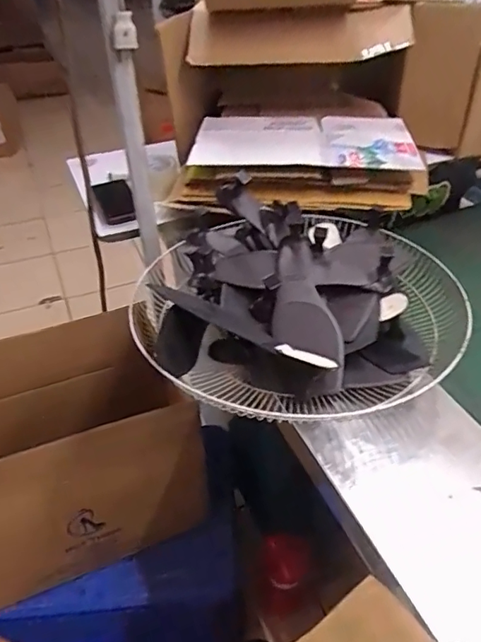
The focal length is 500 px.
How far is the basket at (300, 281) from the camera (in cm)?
68.5
